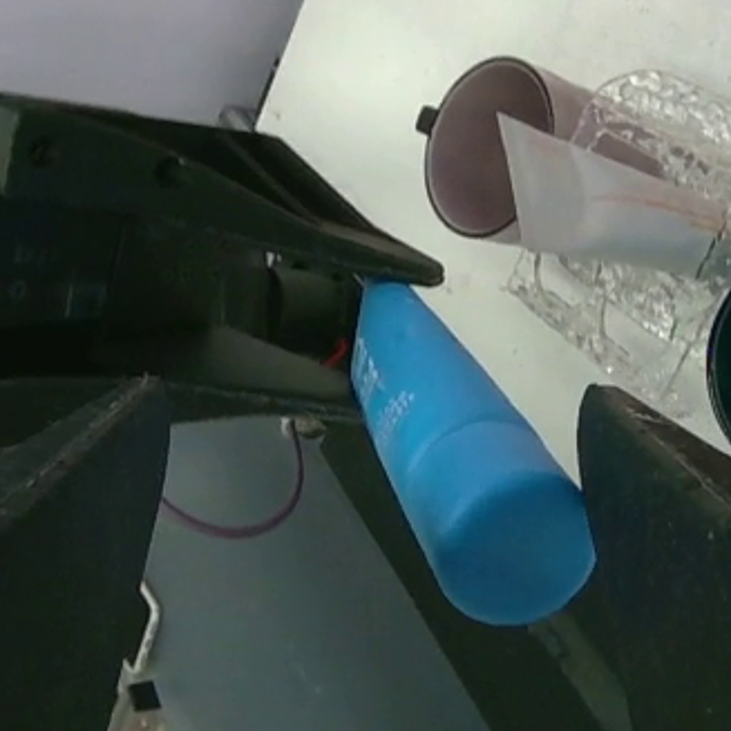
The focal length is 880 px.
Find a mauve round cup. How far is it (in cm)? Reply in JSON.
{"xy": [481, 150], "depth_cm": 47.4}
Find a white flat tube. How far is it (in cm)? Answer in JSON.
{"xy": [615, 204], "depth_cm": 30.6}
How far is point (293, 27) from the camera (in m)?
0.77
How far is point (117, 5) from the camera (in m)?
0.75
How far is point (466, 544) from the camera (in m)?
0.14
